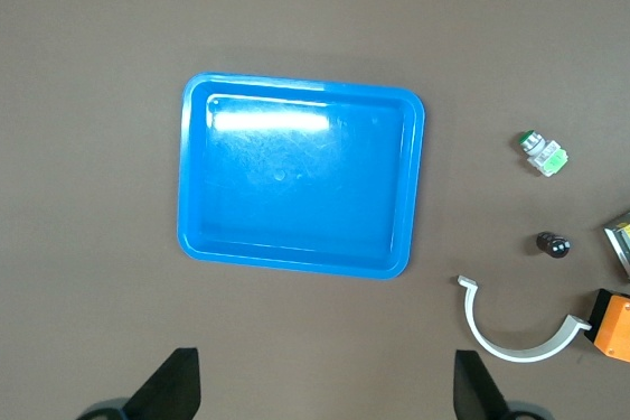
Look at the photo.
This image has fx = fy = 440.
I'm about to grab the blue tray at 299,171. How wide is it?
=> Around 33.2 cm, I'd say.
